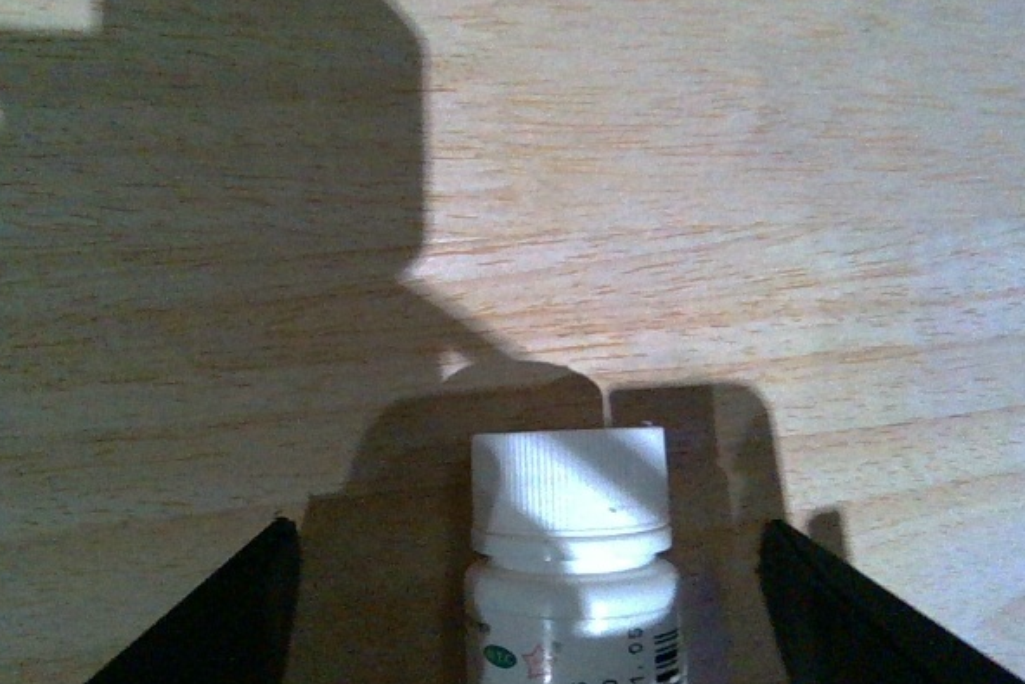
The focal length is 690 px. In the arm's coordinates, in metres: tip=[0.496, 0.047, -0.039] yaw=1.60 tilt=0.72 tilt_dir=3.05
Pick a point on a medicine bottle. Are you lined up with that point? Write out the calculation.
Medicine bottle: at (573, 646)
Spot straight below the gripper: (525, 547)
Gap right in the picture ≈ 0.002 m
Gap up in the picture ≈ -0.011 m
Picture right, in the arm's axes = (cos(yaw), sin(yaw)) = (cos(1.60), sin(1.60)) = (-0.029, 1.000)
Picture up, in the arm's axes = (-sin(yaw), cos(yaw)) = (-1.000, -0.029)
Move = gap right * picture right + gap up * picture up = 0.002 * (-0.029, 1.000) + (-0.011) * (-1.000, -0.029) = (0.011, 0.002) m
Goal = tip + move = (0.496, 0.047) + (0.011, 0.002) = (0.507, 0.049) m
Distance to move = sqrt(0.011^2 + 0.002^2) = 0.011 m
Lined up (within 0.02 m)? 0.011 < 0.02, so yes
